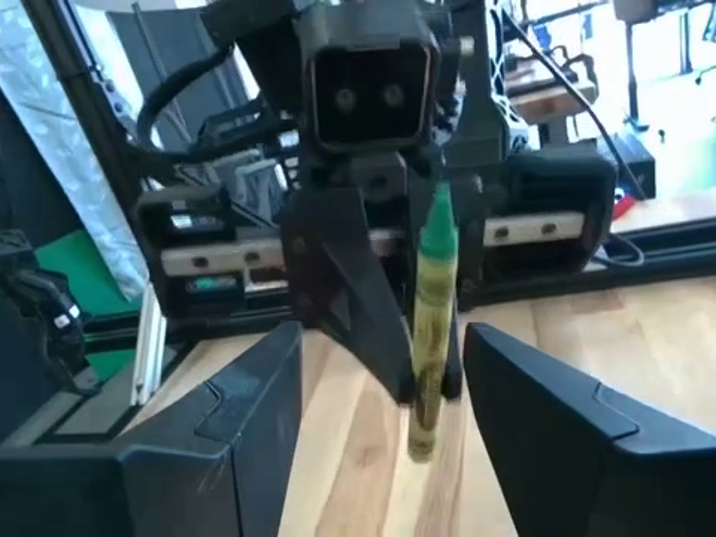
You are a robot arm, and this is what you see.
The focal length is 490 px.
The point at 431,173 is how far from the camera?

approx. 182 millimeters

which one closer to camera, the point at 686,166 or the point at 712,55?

the point at 686,166

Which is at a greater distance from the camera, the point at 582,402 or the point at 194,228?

the point at 194,228

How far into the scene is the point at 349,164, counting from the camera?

approx. 187 millimeters

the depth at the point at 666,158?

approx. 2886 millimeters

